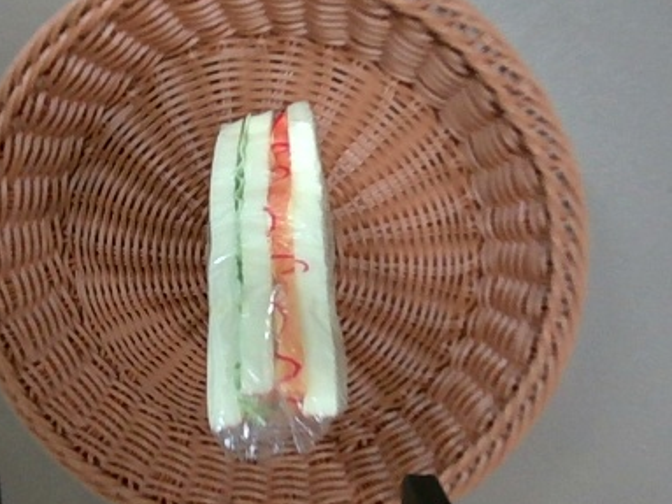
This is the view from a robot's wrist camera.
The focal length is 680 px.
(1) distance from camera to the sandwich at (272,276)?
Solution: 26.9 centimetres
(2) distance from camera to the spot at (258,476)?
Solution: 36.5 centimetres
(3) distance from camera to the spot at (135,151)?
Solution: 34.3 centimetres
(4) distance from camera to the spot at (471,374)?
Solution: 35.5 centimetres
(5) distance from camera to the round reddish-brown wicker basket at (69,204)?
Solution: 35.1 centimetres
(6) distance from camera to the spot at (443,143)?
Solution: 34.4 centimetres
